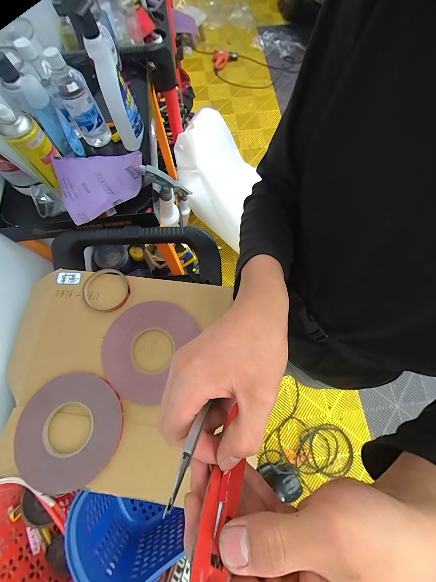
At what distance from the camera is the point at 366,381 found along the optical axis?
0.333 meters

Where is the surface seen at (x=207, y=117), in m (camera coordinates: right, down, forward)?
(-0.048, -0.809, 1.052)

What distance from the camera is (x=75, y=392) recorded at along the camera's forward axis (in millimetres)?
394

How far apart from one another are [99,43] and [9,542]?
86.8cm

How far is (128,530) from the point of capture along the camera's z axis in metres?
0.417

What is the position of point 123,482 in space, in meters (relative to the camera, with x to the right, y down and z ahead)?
(-0.146, 0.296, 0.348)

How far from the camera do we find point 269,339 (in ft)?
0.548

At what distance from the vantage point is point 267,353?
0.161 metres

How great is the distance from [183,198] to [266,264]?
945 mm

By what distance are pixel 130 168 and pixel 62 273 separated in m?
0.299

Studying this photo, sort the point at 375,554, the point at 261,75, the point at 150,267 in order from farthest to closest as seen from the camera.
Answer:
1. the point at 261,75
2. the point at 150,267
3. the point at 375,554

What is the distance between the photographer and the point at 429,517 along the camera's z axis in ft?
0.434

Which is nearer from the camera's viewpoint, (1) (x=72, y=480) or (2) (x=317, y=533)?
(2) (x=317, y=533)

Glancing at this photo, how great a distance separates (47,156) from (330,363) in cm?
61.4

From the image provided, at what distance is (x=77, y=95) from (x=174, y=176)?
74.2cm

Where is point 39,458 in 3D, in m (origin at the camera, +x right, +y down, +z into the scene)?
(-0.284, 0.266, 0.358)

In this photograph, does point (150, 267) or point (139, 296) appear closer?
point (139, 296)

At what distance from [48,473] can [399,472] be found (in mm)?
462

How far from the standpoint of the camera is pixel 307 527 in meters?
0.118

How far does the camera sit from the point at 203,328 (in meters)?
0.439

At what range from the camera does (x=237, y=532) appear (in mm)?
123

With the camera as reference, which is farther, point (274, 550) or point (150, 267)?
point (150, 267)

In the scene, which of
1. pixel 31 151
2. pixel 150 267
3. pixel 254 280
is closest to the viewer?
pixel 254 280
